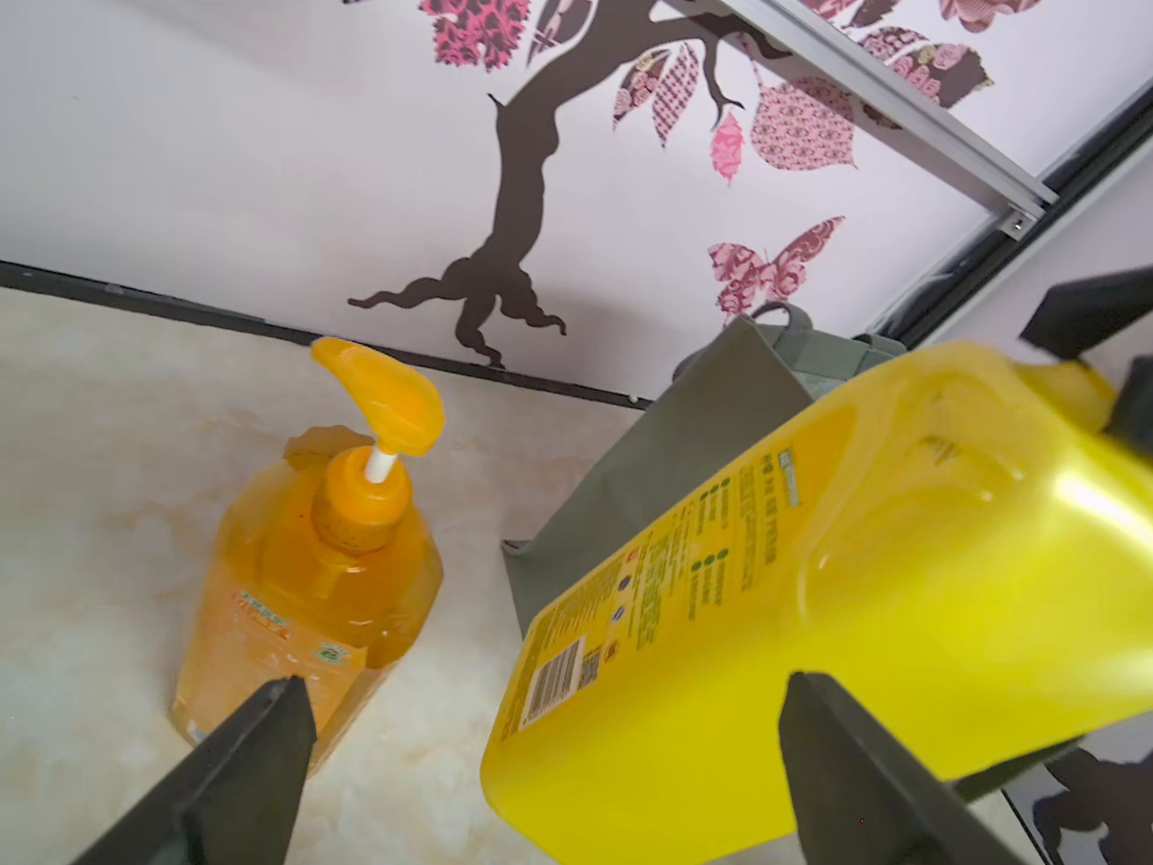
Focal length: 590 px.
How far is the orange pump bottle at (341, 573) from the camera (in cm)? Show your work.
True size ≈ 9.1 cm
Endpoints: (223, 520), (428, 612)
Size in pixels = √((428 - 223)² + (612 - 520)²) = 225 px
Distance = focal length × true size / size in pixels = 590 × 9.1 / 225 = 23.9 cm
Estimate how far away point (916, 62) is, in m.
0.58
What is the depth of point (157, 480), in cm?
41.0
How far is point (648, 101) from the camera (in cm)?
54.2
